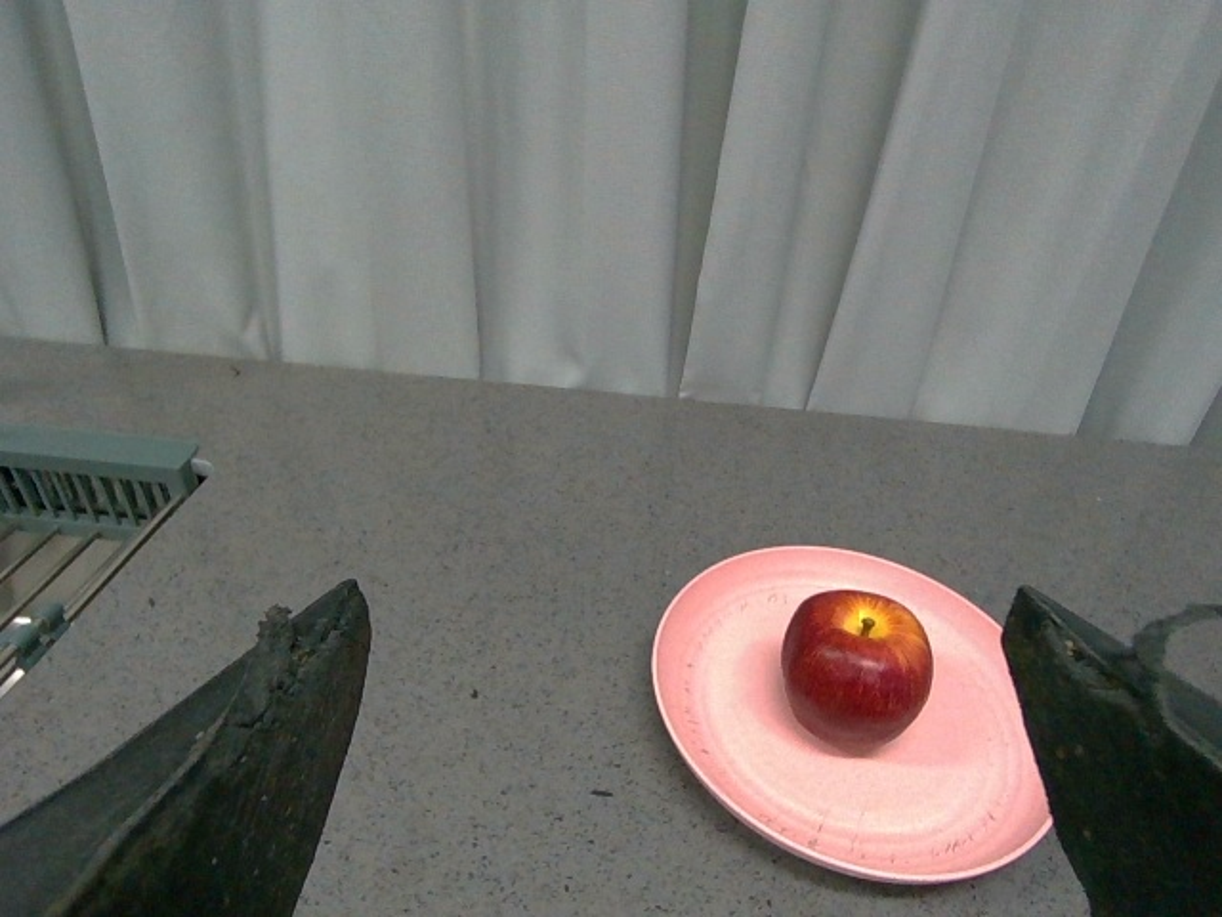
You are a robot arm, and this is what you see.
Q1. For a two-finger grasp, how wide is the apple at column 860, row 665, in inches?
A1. 2.9 inches

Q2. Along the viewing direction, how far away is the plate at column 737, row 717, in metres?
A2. 0.433 metres

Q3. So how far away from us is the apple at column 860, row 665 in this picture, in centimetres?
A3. 38.2 centimetres

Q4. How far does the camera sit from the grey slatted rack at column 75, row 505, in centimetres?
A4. 66.0 centimetres

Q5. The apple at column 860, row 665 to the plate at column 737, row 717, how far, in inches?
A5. 3.3 inches

